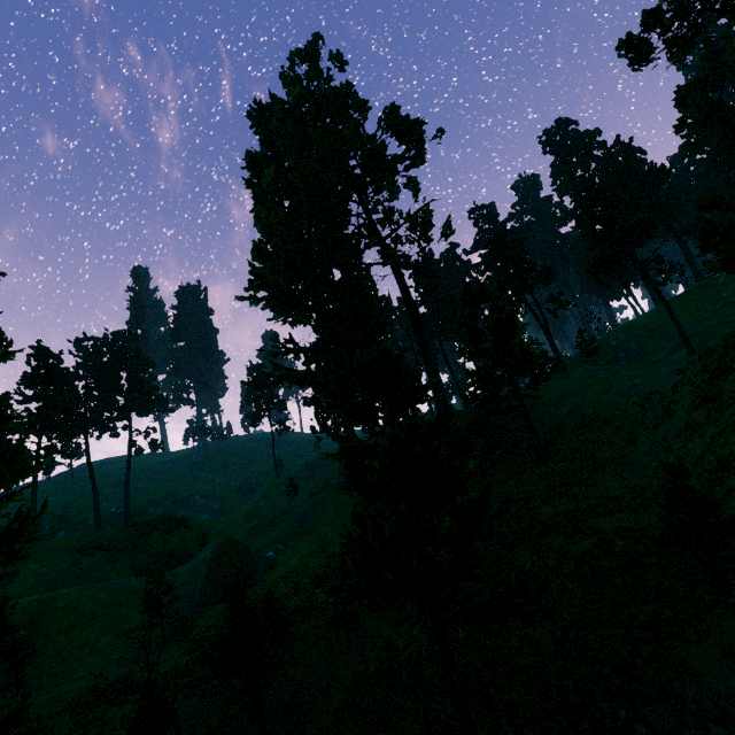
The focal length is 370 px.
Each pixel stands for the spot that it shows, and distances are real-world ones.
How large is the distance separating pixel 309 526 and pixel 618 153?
8154 cm

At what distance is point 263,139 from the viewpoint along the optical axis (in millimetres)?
55875

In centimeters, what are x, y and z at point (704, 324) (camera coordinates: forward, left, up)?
(4672, -4285, 547)

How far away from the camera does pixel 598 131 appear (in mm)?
66562

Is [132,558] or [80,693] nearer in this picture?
[80,693]

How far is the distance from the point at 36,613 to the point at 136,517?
1360 inches

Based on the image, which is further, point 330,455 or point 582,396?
point 582,396

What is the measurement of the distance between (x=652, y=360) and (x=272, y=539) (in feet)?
171

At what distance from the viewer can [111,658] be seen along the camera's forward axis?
101 ft

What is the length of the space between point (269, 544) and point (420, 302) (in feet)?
159

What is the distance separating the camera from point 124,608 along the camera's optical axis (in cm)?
3744

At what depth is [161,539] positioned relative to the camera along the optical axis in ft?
184

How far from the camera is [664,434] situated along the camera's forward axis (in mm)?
22562

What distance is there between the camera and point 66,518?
65500mm

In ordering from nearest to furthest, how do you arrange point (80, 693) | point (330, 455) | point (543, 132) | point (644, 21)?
point (330, 455) → point (80, 693) → point (644, 21) → point (543, 132)

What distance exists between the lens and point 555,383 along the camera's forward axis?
47156 millimetres

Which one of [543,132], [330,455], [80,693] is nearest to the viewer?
[330,455]

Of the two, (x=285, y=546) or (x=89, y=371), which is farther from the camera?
(x=89, y=371)

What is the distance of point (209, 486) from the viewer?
76.6 m

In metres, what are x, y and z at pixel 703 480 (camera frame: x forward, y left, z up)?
(16.56, -15.14, -5.10)

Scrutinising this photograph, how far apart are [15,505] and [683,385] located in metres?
110

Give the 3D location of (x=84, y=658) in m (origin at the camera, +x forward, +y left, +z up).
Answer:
(31.48, 24.25, -24.94)

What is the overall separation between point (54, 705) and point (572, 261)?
95385 mm
